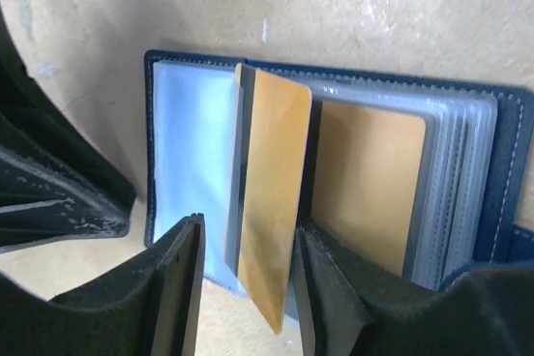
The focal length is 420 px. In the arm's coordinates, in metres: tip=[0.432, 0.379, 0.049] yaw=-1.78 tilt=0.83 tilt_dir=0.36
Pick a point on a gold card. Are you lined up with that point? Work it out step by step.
Gold card: pixel (370, 138)
Where the gripper would land if it went straight down: (258, 199)
Gap right in the picture ≈ 0.040 m
Gap up in the picture ≈ 0.025 m
Picture right, in the arm's axes = (cos(yaw), sin(yaw)) = (cos(-1.78), sin(-1.78)) = (-0.208, -0.978)
Picture up, in the arm's axes = (-sin(yaw), cos(yaw)) = (0.978, -0.208)
Move = gap right × picture right + gap up × picture up = 0.040 × (-0.208, -0.978) + 0.025 × (0.978, -0.208) = (0.016, -0.044) m
New position = tip + move = (0.432, 0.379) + (0.016, -0.044) = (0.448, 0.335) m
Distance to move = √(0.016² + (-0.044)²) = 0.047 m
Lined up (within 0.02 m)? 0.047 ≥ 0.02, so no
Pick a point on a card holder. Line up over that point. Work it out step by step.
Card holder: pixel (476, 116)
Where the gripper would land if it went straight down: (258, 199)
Gap right in the picture ≈ 0.069 m
Gap up in the picture ≈ 0.033 m
Picture right, in the arm's axes = (cos(yaw), sin(yaw)) = (cos(-1.78), sin(-1.78)) = (-0.208, -0.978)
Picture up, in the arm's axes = (-sin(yaw), cos(yaw)) = (0.978, -0.208)
Move = gap right × picture right + gap up × picture up = 0.069 × (-0.208, -0.978) + 0.033 × (0.978, -0.208) = (0.018, -0.074) m
New position = tip + move = (0.432, 0.379) + (0.018, -0.074) = (0.450, 0.305) m
Distance to move = √(0.018² + (-0.074)²) = 0.076 m
Lined up already (within 0.02 m)? 0.076 ≥ 0.02, so no
